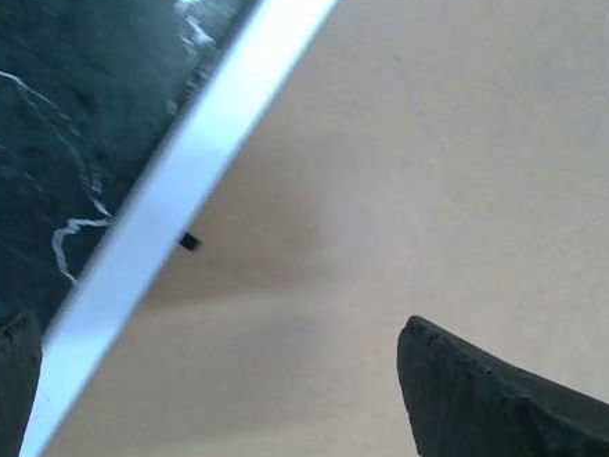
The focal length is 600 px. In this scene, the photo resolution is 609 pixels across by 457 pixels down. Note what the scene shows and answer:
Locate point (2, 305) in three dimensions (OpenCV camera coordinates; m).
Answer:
(-0.091, 0.023, 0.170)

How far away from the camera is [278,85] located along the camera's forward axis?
0.170 meters

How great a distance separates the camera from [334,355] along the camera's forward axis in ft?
0.675

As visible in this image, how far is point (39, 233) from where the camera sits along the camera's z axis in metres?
0.166

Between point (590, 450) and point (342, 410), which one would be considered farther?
point (342, 410)

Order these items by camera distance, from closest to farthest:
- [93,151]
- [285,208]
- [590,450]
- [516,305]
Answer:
[590,450] → [93,151] → [285,208] → [516,305]

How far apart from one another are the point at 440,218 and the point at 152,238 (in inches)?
3.53

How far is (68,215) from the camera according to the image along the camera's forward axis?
0.548 ft

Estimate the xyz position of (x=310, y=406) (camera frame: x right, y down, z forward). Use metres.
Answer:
(0.002, 0.063, 0.210)

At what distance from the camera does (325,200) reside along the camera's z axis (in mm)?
187

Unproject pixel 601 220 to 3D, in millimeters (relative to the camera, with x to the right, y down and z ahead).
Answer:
(96, -2, 209)

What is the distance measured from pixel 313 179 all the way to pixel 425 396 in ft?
0.252

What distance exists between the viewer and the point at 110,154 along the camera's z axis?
0.165 meters

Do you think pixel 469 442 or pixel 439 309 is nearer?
pixel 469 442

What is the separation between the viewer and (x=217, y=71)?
164mm

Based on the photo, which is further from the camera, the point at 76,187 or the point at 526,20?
the point at 526,20

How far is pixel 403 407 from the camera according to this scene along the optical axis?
216 millimetres

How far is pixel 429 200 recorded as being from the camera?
0.192 metres

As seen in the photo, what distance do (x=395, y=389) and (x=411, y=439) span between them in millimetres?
23

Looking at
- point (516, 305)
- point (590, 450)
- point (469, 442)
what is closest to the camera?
point (590, 450)

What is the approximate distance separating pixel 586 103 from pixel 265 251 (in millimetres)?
108

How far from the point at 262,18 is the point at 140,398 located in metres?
0.124

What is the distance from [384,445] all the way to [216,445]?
0.061 m
